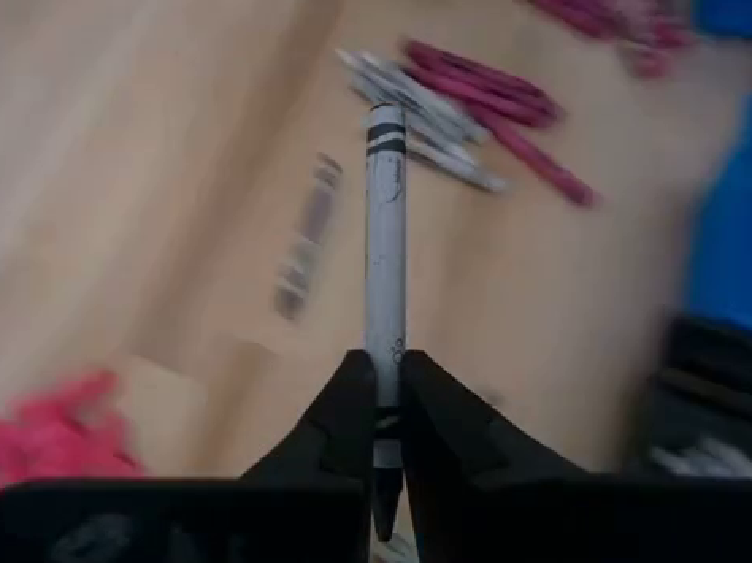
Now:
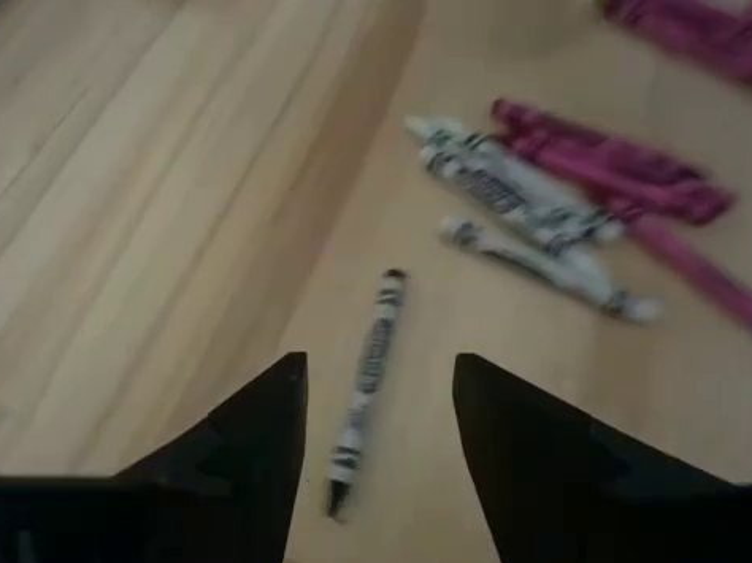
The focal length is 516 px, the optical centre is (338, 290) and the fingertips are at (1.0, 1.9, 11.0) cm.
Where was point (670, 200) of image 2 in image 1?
[519, 111]
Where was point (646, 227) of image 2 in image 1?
[502, 129]
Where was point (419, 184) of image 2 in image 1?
[345, 98]
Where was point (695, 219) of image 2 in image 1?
[536, 125]
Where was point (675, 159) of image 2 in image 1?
[526, 83]
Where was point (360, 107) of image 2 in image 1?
[305, 43]
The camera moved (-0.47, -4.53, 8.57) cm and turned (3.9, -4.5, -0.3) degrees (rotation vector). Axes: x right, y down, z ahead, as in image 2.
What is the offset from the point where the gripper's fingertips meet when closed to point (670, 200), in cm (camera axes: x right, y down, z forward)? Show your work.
Same point in image 1: (519, 111)
Lens distortion: small
Corrected for the turn = (519, 111) rotated by (-3.9, 4.5, 0.3) degrees = (562, 146)
Disparity in x = 562 - 670 = -108 px
Pixels from centre = 562 - 338 = 224 px
Depth = (focal length · move right - pixels from centre · move ahead) / disparity = (516 · (-0.47) - 224 · 8.57) / (-108) = (-242.52 - 1919.68) / (-108) = -2162.2 / (-108) = 20.0 cm
Right of the camera = (x - centre x) · depth / focal length = (670 - 338) · 20.0 / 516 = 12.9 cm
Down from the camera = (y - centre y) · depth / focal length = (200 - 290) · 20.0 / 516 = -3.5 cm
Offset = (right, down, depth) - fingertips = (12.9, -3.5, 20.0) - (1.0, 1.9, 11.0) = (11.9, -5.4, 9.0) cm
Between the fingers? no
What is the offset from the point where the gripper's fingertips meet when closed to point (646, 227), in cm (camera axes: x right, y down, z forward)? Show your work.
Same point in image 1: (502, 129)
Lens distortion: small
Corrected for the turn = (502, 129) rotated by (-3.9, 4.5, 0.3) degrees = (545, 164)
Disparity in x = 545 - 646 = -101 px
Pixels from centre = 545 - 338 = 207 px
Depth = (focal length · move right - pixels from centre · move ahead) / disparity = (516 · (-0.47) - 207 · 8.57) / (-101) = (-242.52 - 1773.99) / (-101) = -2016.51 / (-101) = 20.0 cm
Right of the camera = (x - centre x) · depth / focal length = (646 - 338) · 20.0 / 516 = 11.9 cm
Down from the camera = (y - centre y) · depth / focal length = (227 - 290) · 20.0 / 516 = -2.4 cm
Offset = (right, down, depth) - fingertips = (11.9, -2.4, 20.0) - (1.0, 1.9, 11.0) = (10.9, -4.3, 9.0) cm
Between the fingers? no
